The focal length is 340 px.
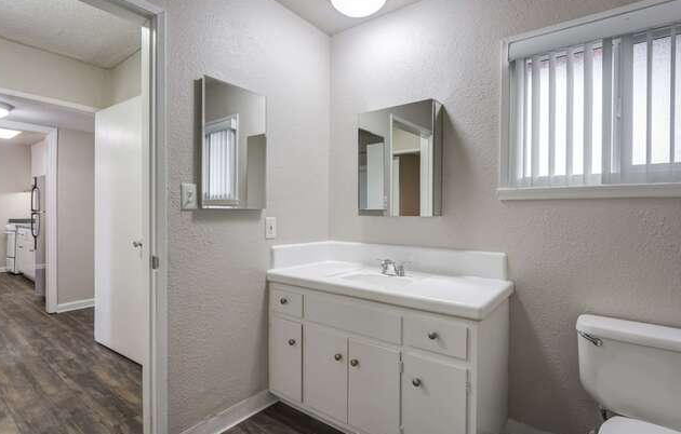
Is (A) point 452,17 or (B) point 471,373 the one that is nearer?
(B) point 471,373

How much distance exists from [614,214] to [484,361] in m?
0.82

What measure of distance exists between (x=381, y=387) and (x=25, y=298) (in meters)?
5.07

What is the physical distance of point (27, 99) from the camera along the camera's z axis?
105 inches

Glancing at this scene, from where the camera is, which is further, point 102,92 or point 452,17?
point 102,92

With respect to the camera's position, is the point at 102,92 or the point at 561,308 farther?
the point at 102,92

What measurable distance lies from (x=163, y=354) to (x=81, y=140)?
3445 mm

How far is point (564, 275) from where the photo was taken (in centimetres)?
153

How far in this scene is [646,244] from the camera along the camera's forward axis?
4.47 ft

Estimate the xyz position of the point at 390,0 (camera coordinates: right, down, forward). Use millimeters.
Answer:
(286, -1232, 1936)

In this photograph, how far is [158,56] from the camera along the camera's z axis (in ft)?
4.87

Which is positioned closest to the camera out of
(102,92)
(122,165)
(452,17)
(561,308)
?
(561,308)

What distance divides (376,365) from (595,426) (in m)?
0.97

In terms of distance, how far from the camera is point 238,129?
1.80 m

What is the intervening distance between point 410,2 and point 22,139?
21.7 ft

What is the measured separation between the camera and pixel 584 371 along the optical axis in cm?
133

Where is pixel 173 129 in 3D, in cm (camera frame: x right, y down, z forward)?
(-76, -40, 155)

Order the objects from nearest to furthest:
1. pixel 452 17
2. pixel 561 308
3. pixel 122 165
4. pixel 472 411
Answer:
pixel 472 411 < pixel 561 308 < pixel 452 17 < pixel 122 165

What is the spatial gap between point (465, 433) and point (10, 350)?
3.43 metres

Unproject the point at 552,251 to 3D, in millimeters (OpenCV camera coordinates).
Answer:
(976, 156, 1562)

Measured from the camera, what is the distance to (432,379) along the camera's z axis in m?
1.33

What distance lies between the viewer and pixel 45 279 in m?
3.89

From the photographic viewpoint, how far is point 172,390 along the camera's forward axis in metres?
1.56
